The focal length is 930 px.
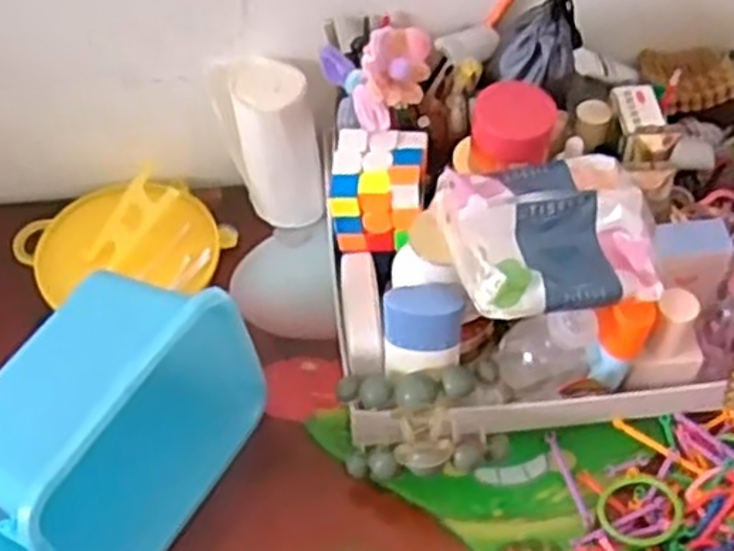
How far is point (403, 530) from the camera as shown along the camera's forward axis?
579mm

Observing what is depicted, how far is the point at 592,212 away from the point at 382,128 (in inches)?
5.69

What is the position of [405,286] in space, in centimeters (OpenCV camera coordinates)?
(2.3, 0.6, 55.1)

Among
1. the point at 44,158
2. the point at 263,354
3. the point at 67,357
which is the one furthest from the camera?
the point at 44,158

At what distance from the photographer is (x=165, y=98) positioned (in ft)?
2.180

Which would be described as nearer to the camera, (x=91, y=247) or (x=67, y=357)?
(x=67, y=357)

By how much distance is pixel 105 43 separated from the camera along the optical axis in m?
0.645

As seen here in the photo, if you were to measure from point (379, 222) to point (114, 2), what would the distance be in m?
0.240

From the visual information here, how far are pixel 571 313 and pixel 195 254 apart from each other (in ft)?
0.955

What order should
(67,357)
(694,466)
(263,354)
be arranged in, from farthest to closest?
1. (263,354)
2. (694,466)
3. (67,357)

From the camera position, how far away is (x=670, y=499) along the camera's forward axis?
553mm

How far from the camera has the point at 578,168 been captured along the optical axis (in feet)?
1.732

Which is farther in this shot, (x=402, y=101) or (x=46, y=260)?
(x=46, y=260)

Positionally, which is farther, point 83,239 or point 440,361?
point 83,239

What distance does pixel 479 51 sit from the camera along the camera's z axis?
1.986 ft

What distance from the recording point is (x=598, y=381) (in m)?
0.548

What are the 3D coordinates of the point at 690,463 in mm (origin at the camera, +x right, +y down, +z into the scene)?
(197, 115, 565)

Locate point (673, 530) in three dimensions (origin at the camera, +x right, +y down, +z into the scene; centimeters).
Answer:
(17.6, 14.6, 53.3)

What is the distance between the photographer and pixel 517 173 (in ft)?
1.722

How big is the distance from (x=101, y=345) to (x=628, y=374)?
0.996 feet

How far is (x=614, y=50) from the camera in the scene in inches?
25.63

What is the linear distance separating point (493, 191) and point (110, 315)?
0.224 metres

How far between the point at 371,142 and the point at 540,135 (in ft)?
0.345
